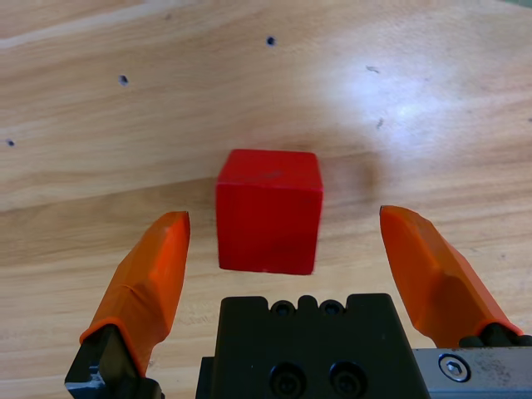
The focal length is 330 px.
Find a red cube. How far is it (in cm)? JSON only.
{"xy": [269, 210], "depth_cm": 12.0}
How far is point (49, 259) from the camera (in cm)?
19.6
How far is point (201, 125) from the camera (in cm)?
15.1
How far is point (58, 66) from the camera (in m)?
0.143
